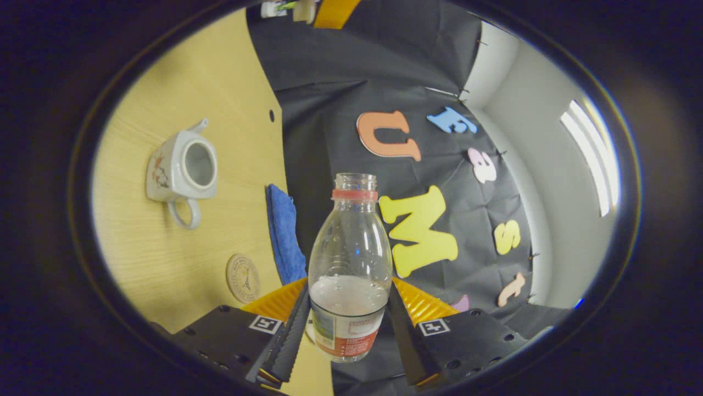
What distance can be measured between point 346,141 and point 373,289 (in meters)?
0.741

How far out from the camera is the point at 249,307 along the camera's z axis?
0.249 ft

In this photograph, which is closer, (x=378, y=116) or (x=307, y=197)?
(x=307, y=197)

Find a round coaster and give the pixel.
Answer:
[244, 278]

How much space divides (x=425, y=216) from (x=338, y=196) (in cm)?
63.4

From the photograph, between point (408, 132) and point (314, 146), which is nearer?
point (314, 146)

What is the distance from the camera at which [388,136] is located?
79.4 cm

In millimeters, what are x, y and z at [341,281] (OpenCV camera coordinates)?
(-8, 57, 100)

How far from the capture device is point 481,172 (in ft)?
2.621

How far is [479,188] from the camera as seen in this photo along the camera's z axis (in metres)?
0.759

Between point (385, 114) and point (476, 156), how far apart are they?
2.012 feet

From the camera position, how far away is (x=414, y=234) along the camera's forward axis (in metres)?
0.642

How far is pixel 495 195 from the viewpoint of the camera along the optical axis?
759 millimetres

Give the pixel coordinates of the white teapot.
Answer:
(184, 170)

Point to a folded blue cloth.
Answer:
(285, 234)

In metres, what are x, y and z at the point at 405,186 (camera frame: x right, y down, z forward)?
(0.215, -0.073, 0.715)

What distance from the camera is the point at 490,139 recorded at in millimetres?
948

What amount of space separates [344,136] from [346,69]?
557 millimetres

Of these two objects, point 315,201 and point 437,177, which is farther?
point 437,177

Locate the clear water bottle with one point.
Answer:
(350, 264)

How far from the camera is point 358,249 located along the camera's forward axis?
10.5 cm
